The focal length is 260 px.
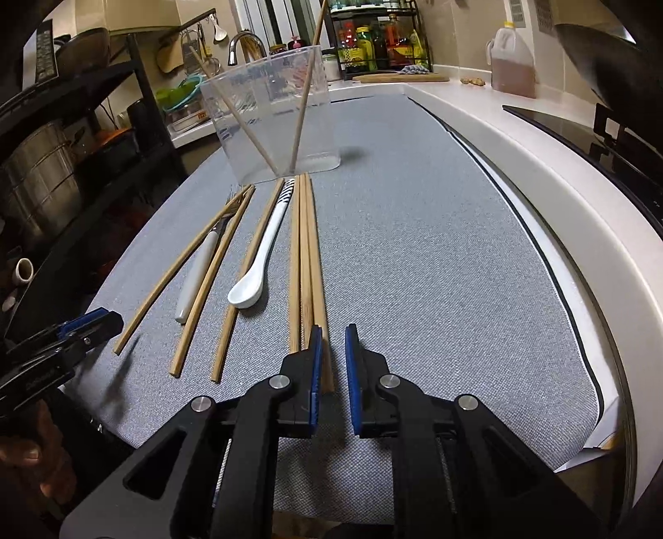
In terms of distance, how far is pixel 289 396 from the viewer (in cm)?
7.0

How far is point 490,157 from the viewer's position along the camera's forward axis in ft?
0.709

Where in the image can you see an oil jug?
[511, 62]

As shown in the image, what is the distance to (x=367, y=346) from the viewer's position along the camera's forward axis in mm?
130

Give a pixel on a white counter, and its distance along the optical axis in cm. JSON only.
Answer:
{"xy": [538, 174], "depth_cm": 13.9}

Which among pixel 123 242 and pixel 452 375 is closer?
pixel 452 375

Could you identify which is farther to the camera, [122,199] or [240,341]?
[122,199]

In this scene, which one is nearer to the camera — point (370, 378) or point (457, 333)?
point (370, 378)

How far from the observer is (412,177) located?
0.243 meters

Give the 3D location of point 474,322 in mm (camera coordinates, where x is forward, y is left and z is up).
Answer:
(124, -80, -29)

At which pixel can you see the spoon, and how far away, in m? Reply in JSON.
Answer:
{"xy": [257, 265], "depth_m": 0.180}

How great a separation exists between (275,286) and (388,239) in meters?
0.088

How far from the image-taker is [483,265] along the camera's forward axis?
0.149m

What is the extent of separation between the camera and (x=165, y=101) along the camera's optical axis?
32.56 inches

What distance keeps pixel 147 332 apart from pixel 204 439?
0.166 m

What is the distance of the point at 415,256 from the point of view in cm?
16.8

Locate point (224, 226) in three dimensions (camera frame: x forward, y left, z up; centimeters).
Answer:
(24.7, 11.1, 4.7)

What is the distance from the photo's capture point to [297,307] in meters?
0.153

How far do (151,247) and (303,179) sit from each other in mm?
209
